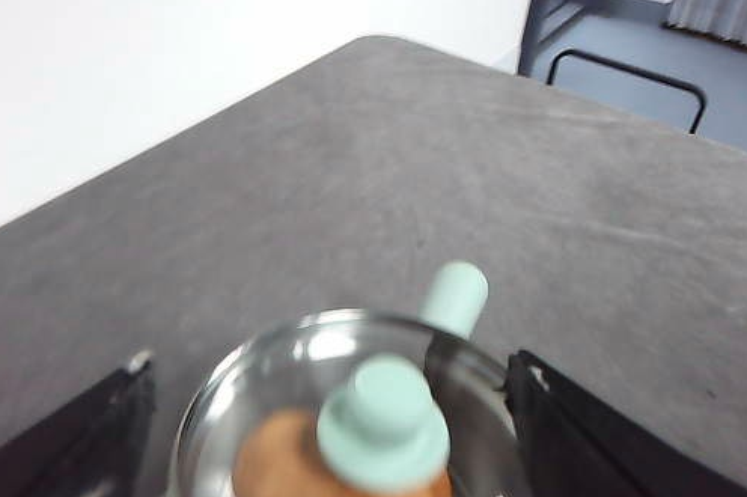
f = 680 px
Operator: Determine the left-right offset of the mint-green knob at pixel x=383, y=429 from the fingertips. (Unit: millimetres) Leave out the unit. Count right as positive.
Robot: +17
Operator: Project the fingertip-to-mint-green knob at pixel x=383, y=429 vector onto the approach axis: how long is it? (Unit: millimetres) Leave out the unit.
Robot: 92
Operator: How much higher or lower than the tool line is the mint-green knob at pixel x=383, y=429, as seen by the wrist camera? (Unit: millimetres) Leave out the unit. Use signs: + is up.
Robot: -84
